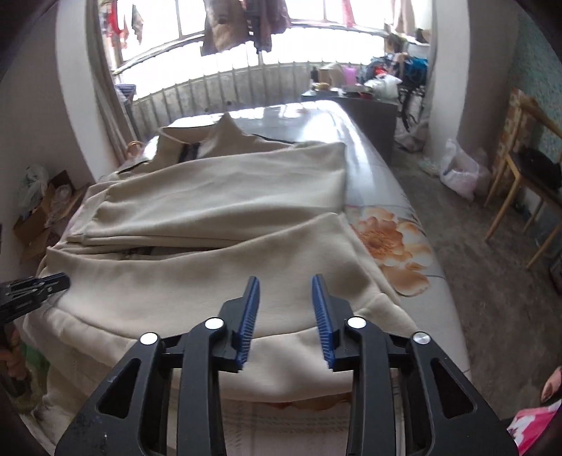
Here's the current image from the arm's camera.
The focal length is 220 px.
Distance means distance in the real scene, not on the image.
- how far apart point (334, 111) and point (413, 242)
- about 454 mm
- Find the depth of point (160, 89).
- about 1555 mm
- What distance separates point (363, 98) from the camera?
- about 941 mm
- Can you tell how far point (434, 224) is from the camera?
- about 817 mm
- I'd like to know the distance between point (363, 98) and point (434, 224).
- about 733 mm
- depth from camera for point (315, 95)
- about 1010 mm
